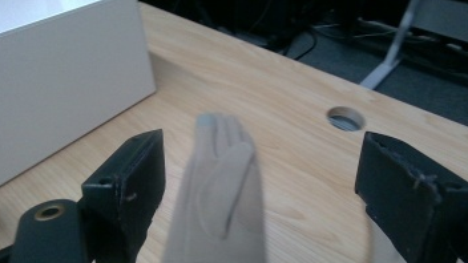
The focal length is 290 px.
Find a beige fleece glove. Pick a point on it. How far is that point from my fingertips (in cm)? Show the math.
Where the fingertips would meet: at (255, 153), depth: about 11.2 cm
Beige fleece glove: at (214, 261), depth: about 24.9 cm
Ahead = object depth - fingertip depth = 24.9 - 11.2 = 13.7 cm
Right of the fingertips: about -2.4 cm
Down from the fingertips: about 10.1 cm
Total distance = sqrt(ahead^2 + right^2 + down^2) = sqrt(13.7^2 + (-2.4)^2 + 10.1^2) = 17.2 cm
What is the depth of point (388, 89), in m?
1.432
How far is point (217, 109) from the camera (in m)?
0.393
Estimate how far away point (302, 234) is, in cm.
26.8
